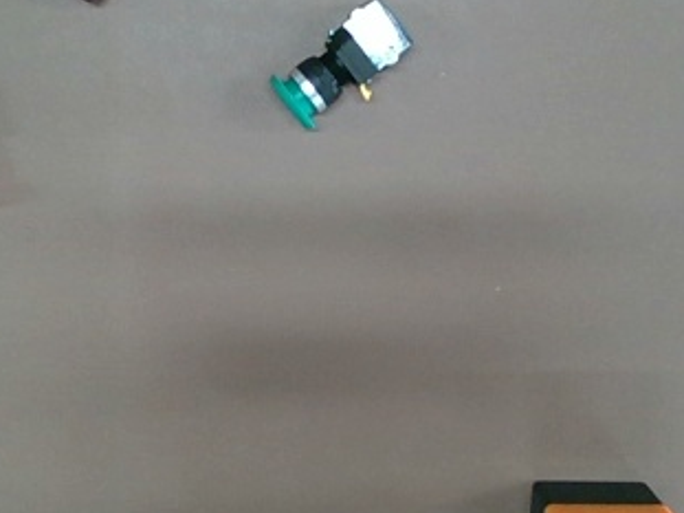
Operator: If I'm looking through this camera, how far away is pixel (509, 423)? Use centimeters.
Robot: 55.2 centimeters.
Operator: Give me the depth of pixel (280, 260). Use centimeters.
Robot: 52.3 centimeters.
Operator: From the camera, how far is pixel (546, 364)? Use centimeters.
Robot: 54.4 centimeters.
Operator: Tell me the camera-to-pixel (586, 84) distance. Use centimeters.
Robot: 50.7 centimeters.
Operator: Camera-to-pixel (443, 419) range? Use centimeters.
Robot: 54.9 centimeters.
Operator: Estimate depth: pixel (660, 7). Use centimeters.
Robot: 49.8 centimeters.
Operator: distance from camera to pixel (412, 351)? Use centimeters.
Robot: 53.8 centimeters.
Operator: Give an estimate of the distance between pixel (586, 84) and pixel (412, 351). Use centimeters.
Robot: 19.2 centimeters.
